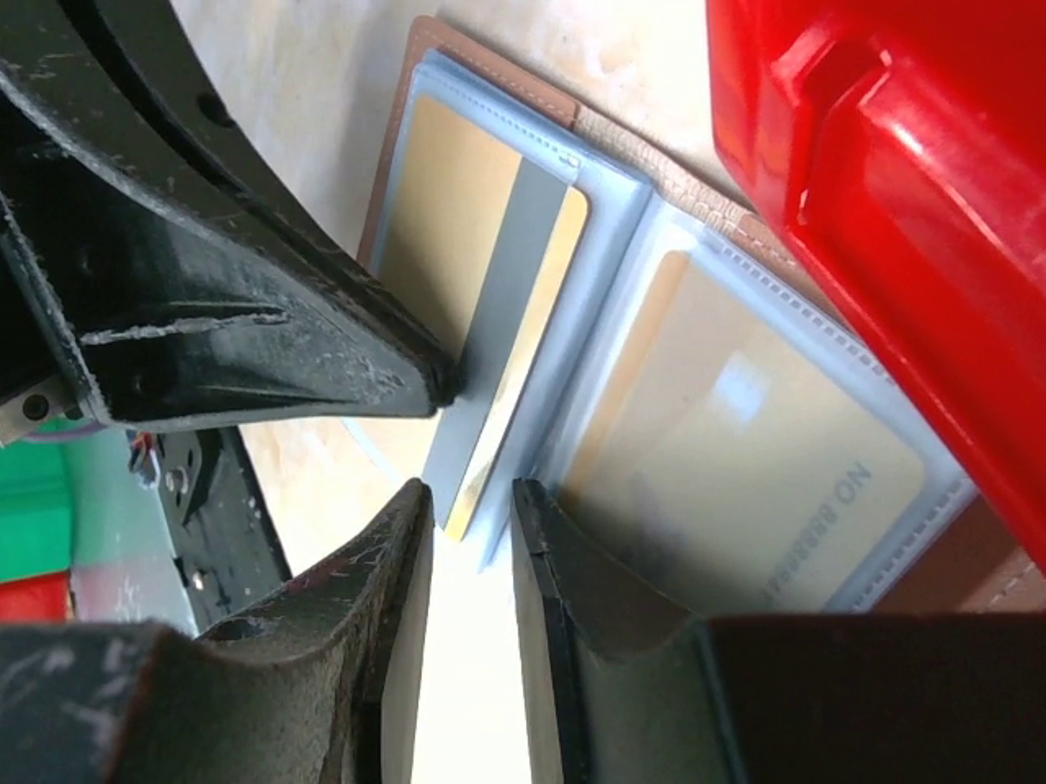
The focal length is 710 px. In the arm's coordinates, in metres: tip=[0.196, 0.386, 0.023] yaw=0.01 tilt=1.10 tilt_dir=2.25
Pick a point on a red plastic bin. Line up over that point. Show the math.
Red plastic bin: pixel (953, 134)
Going straight down, the gripper lands at: (493, 490)
Offset right in the picture ~ 0.097 m
Offset up in the picture ~ 0.047 m
Picture right, in the arm's axes = (cos(yaw), sin(yaw)) = (cos(0.01), sin(0.01)) = (1.000, 0.010)
Picture up, in the arm's axes = (-sin(yaw), cos(yaw)) = (-0.010, 1.000)
Move = offset right * picture right + offset up * picture up = 0.097 * (1.000, 0.010) + 0.047 * (-0.010, 1.000) = (0.097, 0.048) m
Goal = tip + move = (0.196, 0.386) + (0.097, 0.048) = (0.293, 0.434) m
Length of the move = sqrt(0.097**2 + 0.048**2) = 0.108 m
Already lined up (within 0.02 m)? 0.108 >= 0.02, so no
